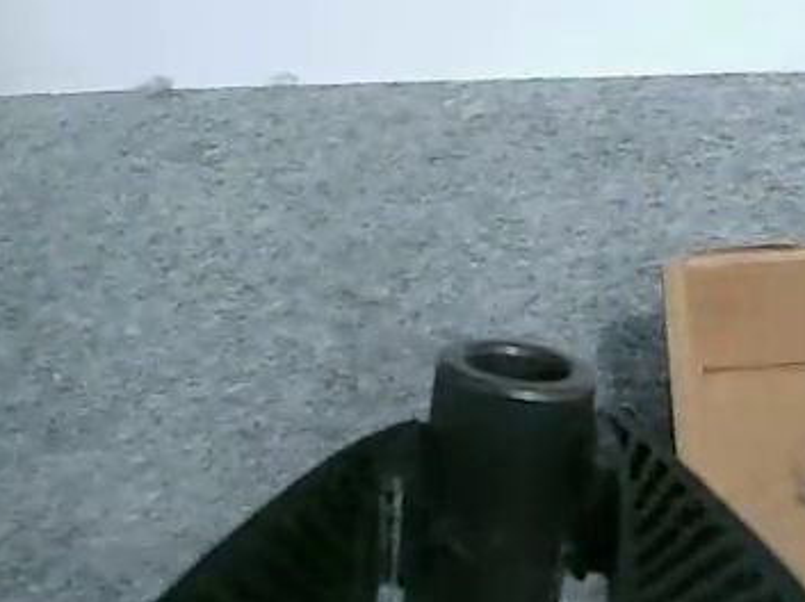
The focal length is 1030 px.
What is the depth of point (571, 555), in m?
0.122
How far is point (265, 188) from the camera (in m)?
0.402
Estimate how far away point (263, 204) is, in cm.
39.2
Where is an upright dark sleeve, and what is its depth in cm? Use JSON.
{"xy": [498, 502], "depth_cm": 11.6}
